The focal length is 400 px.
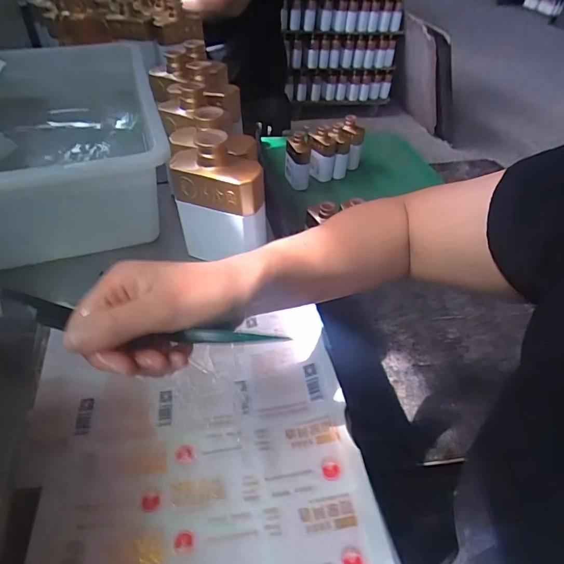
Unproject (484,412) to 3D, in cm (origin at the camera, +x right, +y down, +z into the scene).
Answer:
(37.7, 24.3, 74.1)

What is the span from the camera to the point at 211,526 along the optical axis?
31.9 centimetres

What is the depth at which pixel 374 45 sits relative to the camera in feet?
7.585

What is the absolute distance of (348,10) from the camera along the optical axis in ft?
7.297

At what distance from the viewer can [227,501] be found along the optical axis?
0.332m

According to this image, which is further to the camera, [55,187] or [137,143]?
[137,143]

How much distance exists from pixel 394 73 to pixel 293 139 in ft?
5.503

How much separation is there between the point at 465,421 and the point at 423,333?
0.699 feet

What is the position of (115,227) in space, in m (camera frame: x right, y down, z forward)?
(-0.223, -0.073, 0.531)

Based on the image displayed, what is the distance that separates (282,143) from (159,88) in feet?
3.376

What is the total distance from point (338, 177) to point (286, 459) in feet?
4.098

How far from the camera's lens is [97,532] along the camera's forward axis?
313mm

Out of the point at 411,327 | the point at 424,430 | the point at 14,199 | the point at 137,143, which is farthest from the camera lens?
the point at 411,327

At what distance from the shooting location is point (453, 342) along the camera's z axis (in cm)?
87.6

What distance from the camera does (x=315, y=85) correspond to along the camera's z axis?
244.2 cm

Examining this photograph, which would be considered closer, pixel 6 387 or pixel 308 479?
pixel 6 387

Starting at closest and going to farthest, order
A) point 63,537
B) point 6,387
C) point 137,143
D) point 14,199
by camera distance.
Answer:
point 6,387, point 63,537, point 14,199, point 137,143

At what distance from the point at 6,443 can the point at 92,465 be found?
0.416 ft

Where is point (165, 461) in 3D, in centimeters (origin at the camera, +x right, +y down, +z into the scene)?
(-10.4, 16.1, 35.6)

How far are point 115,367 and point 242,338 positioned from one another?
0.073 meters

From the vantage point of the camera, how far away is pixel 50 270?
51.8 cm

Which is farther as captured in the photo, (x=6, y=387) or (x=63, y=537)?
(x=63, y=537)

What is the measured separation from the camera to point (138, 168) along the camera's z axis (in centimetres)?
46.4
